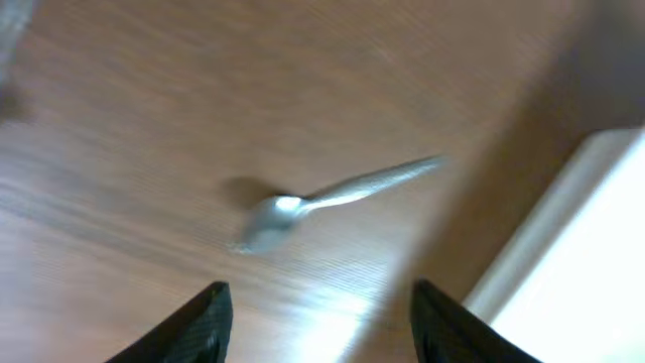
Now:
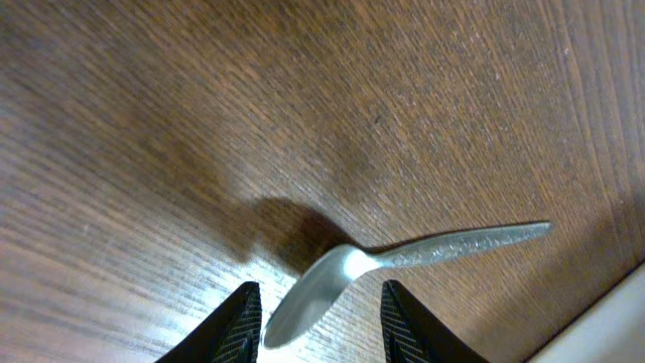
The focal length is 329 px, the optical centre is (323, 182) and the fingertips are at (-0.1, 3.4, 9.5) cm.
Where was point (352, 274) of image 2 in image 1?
[296, 214]
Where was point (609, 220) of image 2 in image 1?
[497, 144]
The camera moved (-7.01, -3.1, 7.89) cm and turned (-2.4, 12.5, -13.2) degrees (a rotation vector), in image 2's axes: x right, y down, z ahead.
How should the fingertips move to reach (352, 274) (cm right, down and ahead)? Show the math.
Match in image 1: (296, 214)
Lens distortion: small
Corrected for the turn = (296, 214) rotated by (2.4, -12.5, 13.2) degrees = (217, 186)
Disparity in x = 217 - 352 = -135 px
Pixels from centre = 217 - 323 = -106 px
Depth = (focal length × move right - pixels from centre × move ahead) / disparity = (329 × (-7.01) - (-106) × 7.89) / (-135) = (-2306.29 - (-836.34)) / (-135) = -1469.95 / (-135) = 10.9 cm
Right of the camera = (x - centre x) × depth / focal length = (352 - 323) × 10.9 / 329 = 1.0 cm
Down from the camera = (y - centre y) × depth / focal length = (274 - 182) × 10.9 / 329 = 3.0 cm
From the fingertips = (right, down, depth) - fingertips = (1.0, 3.0, 10.9) - (-0.1, 3.4, 9.5) = (1.1, -0.4, 1.4) cm
Between the fingers? maybe
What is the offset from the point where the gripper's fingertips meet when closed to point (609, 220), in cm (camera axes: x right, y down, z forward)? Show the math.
Match in image 1: (497, 144)
Lens distortion: small
Corrected for the turn = (497, 144) rotated by (2.4, -12.5, 13.2) degrees = (419, 164)
Disparity in x = 419 - 609 = -190 px
Pixels from centre = 419 - 323 = 96 px
Depth = (focal length × move right - pixels from centre × move ahead) / disparity = (329 × (-7.01) - 96 × 7.89) / (-190) = (-2306.29 - 757.44) / (-190) = -3063.73 / (-190) = 16.1 cm
Right of the camera ≈ 14.2 cm
Down from the camera ≈ 1.9 cm
From the fingertips = (right, down, depth) - fingertips = (14.2, 1.9, 16.1) - (-0.1, 3.4, 9.5) = (14.3, -1.5, 6.6) cm
Between the fingers? no
